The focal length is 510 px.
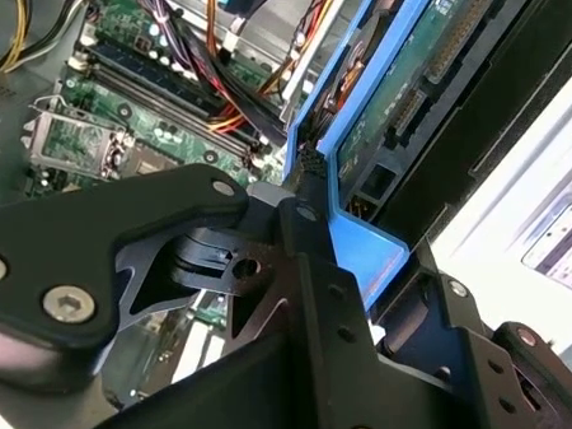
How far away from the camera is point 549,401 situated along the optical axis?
0.10 meters

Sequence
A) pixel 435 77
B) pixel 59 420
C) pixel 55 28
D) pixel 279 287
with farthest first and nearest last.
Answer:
pixel 55 28, pixel 435 77, pixel 279 287, pixel 59 420

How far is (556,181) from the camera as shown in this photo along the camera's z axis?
0.42 m

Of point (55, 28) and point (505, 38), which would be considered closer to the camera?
point (505, 38)

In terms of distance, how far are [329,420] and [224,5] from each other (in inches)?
7.30

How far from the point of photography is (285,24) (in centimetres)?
38.2

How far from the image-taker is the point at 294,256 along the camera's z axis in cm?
9.6

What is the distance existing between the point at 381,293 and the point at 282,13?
296 mm

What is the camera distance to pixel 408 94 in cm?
12.6

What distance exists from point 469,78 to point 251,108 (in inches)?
8.67

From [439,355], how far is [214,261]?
5.1cm

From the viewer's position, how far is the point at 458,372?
0.296 ft

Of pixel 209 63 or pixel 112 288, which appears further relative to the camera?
pixel 209 63

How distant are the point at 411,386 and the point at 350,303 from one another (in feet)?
0.06

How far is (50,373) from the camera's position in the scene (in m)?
0.06

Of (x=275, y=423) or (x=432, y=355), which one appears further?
(x=432, y=355)

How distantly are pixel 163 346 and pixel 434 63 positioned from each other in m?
0.40

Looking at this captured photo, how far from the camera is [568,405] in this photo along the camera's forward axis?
94 mm

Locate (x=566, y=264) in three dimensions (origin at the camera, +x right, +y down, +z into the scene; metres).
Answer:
(0.257, 0.045, 0.445)

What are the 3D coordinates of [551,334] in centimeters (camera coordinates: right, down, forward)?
(27.3, 12.3, 49.7)

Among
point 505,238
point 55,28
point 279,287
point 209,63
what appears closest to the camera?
point 279,287

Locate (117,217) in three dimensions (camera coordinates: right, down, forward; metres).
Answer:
(-0.028, 0.001, 0.087)

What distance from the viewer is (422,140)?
0.13 meters
